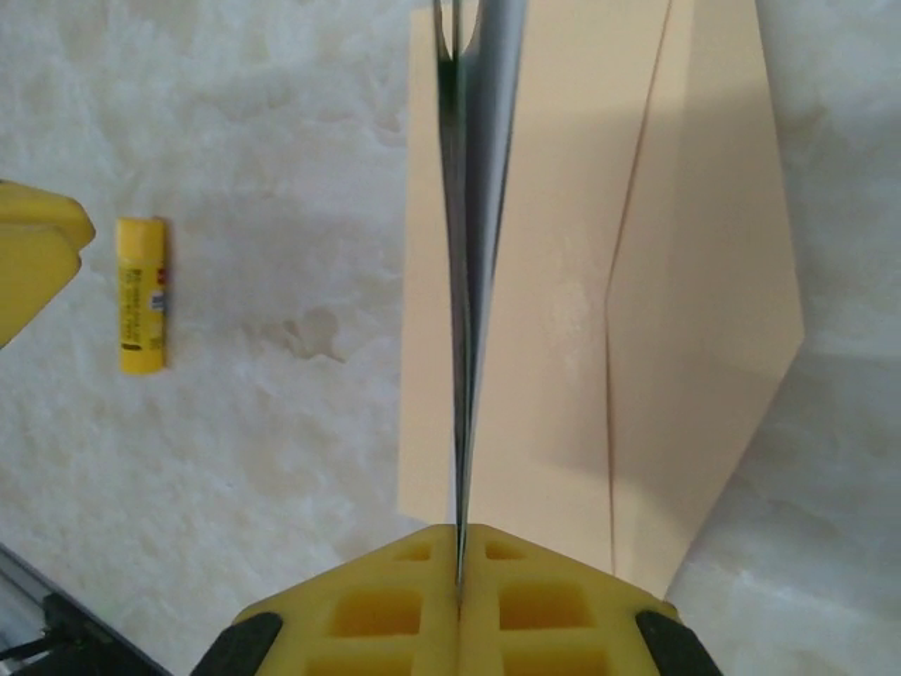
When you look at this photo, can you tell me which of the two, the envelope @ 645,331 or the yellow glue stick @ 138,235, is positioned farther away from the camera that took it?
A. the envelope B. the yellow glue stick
B
